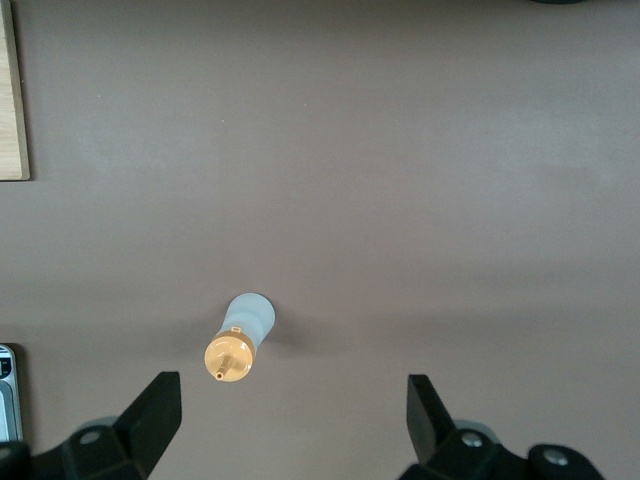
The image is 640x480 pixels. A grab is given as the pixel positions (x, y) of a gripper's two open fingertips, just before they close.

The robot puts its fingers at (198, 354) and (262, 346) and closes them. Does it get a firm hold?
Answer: Yes

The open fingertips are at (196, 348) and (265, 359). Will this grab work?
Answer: Yes

